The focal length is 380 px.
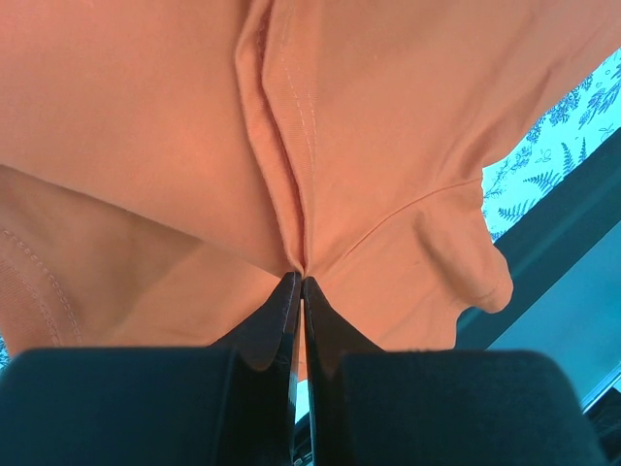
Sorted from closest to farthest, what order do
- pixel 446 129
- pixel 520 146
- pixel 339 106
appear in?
pixel 339 106 → pixel 446 129 → pixel 520 146

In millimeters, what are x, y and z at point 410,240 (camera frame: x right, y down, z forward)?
(74, 3, 259)

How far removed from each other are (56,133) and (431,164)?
196 mm

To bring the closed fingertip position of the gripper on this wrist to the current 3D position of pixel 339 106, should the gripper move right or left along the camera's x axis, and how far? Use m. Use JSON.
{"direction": "right", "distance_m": 0.020}

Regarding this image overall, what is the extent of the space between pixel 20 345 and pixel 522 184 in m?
0.33

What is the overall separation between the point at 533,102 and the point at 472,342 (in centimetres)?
21.8

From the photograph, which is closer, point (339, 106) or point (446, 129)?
point (339, 106)

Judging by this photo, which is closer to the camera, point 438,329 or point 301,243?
point 301,243

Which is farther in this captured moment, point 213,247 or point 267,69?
point 213,247

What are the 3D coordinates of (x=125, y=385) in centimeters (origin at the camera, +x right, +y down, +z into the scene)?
(-1.5, 1.2, 3.1)

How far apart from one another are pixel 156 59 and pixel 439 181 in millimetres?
180

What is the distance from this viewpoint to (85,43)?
12.0cm

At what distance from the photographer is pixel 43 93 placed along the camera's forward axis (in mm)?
121

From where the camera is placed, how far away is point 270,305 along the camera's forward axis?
10.8cm

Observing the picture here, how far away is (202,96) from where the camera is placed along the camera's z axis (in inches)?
5.45

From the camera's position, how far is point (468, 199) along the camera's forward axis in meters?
0.25

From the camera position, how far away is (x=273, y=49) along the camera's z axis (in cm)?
14.3

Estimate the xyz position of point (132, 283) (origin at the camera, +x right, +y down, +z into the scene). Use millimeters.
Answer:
(-82, 23, 182)

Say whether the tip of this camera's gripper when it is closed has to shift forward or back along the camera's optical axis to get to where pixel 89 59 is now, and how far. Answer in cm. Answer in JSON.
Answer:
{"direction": "back", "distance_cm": 2.7}

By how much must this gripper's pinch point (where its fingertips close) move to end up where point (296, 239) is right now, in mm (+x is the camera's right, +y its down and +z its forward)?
(-1, -17, -3)

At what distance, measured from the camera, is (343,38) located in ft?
0.58

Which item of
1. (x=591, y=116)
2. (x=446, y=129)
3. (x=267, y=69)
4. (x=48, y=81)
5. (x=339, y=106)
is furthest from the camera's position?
(x=591, y=116)

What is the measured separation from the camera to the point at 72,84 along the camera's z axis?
12.3 centimetres

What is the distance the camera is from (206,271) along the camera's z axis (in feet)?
0.65

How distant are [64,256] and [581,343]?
1.965 feet

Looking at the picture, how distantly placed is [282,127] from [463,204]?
15.8 centimetres

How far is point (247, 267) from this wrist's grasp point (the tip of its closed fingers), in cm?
6.4
